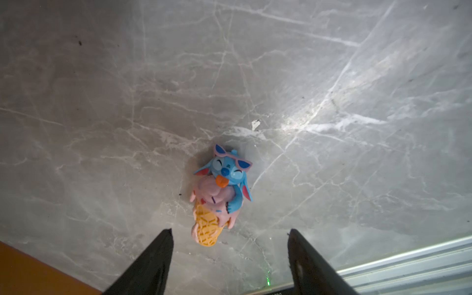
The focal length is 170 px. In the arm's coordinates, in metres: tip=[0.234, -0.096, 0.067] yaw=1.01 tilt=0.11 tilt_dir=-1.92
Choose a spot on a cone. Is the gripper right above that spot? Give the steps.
Cone: pixel (219, 194)
Where the gripper would land: (234, 206)
Offset right in the image ≈ -0.011 m
Offset up in the image ≈ 0.008 m
Image right, in the arm's axes = (cos(yaw), sin(yaw)) = (cos(1.01), sin(1.01)) = (0.532, 0.847)
Image up, in the arm's axes = (-sin(yaw), cos(yaw)) = (-0.847, 0.532)
Move = offset right × image right + offset up × image up = -0.011 × (0.532, 0.847) + 0.008 × (-0.847, 0.532) = (-0.013, -0.005) m
New position = tip + move = (0.234, -0.096) + (-0.013, -0.005) = (0.221, -0.101) m
Length of the move = √((-0.013)² + (-0.005)²) = 0.014 m
Lined up (within 0.02 m)? 0.014 < 0.02, so yes
